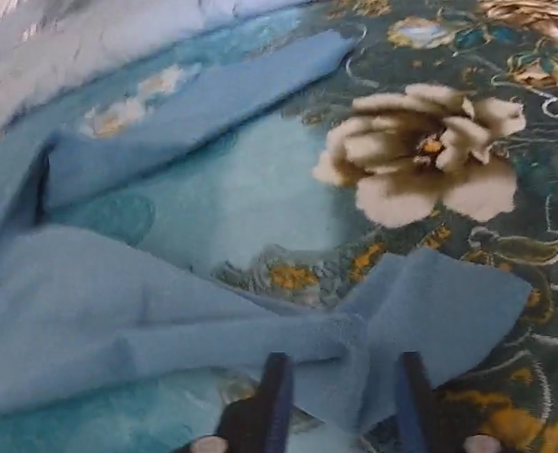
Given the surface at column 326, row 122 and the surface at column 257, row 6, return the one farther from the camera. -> the surface at column 257, row 6
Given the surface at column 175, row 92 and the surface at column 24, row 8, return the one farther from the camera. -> the surface at column 24, row 8
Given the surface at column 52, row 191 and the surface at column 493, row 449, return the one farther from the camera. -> the surface at column 52, row 191
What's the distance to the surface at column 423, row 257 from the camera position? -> about 20.9 cm
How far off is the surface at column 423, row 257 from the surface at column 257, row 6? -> about 49.9 cm
